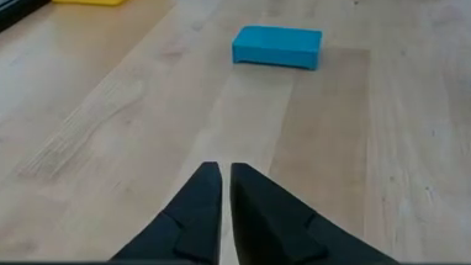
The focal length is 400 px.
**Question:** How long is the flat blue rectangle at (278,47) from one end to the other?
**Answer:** 6.3 cm

